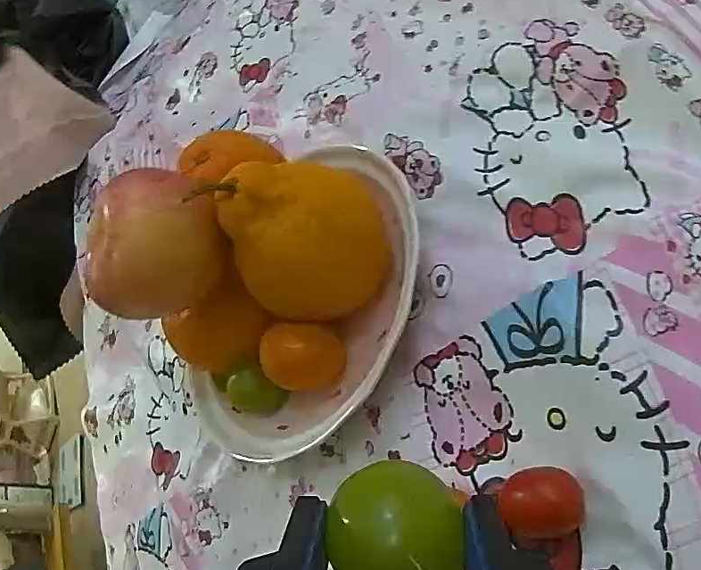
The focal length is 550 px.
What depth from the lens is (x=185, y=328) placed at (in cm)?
31.8

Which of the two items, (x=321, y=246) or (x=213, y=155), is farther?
(x=213, y=155)

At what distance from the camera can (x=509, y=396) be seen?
229 millimetres

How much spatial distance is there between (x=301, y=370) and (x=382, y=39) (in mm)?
244

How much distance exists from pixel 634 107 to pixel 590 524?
184 millimetres

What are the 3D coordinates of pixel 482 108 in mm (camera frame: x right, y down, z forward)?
(71, -100, 291)

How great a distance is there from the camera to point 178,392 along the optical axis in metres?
0.409

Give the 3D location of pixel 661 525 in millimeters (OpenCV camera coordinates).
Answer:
(111, 83, 160)

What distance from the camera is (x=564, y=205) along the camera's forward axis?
0.239 m

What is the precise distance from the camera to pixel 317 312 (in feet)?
0.933

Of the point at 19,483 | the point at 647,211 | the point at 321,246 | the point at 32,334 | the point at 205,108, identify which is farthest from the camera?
the point at 19,483

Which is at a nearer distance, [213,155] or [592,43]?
[592,43]

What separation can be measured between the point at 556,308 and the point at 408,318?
0.068 meters

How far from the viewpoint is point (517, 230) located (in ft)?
0.834

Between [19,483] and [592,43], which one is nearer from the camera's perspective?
[592,43]

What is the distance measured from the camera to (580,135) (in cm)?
24.1

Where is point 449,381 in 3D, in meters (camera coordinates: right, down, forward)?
(0.047, 0.045, 0.253)

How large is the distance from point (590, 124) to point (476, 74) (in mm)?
87

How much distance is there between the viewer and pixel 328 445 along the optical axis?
29.3 cm

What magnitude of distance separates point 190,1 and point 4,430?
1922 mm

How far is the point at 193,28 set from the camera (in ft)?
2.080

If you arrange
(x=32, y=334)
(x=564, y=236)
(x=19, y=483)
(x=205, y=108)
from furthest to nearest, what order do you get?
(x=19, y=483) > (x=32, y=334) > (x=205, y=108) > (x=564, y=236)

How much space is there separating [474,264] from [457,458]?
9.3 cm
